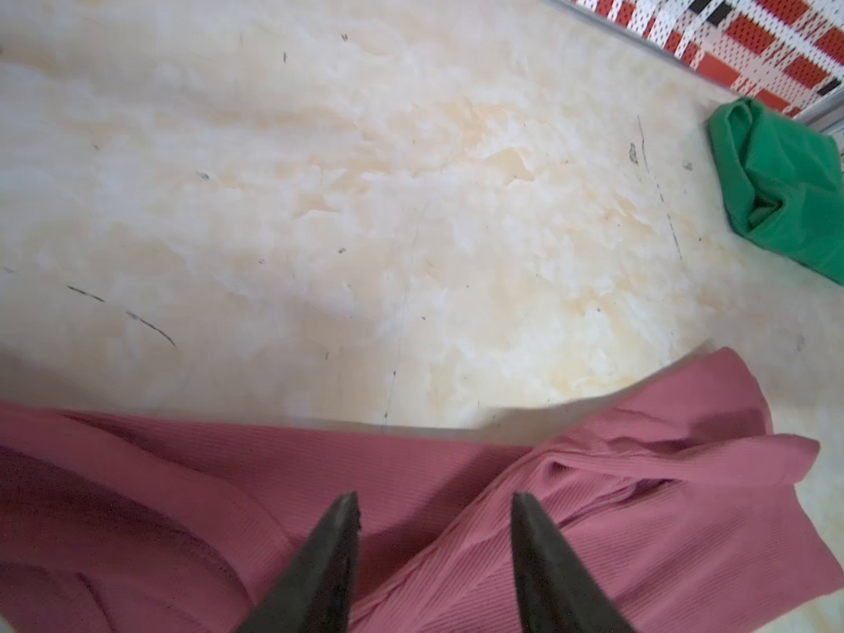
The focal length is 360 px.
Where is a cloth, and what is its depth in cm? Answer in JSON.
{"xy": [790, 209], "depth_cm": 32.2}
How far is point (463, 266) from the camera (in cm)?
22.7
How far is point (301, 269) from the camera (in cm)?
19.0
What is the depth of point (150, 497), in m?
0.133
